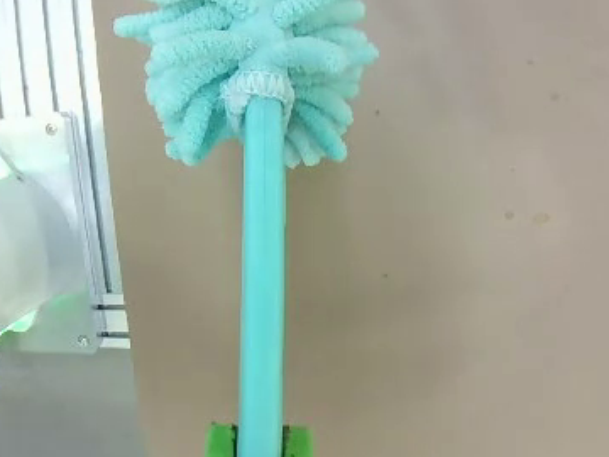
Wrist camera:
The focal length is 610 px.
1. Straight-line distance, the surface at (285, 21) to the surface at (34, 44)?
43.9cm
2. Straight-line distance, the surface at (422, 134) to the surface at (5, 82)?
38.7cm
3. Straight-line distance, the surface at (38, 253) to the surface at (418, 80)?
34.3cm
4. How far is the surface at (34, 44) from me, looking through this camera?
50.7cm
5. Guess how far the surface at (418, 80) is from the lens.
36.4cm
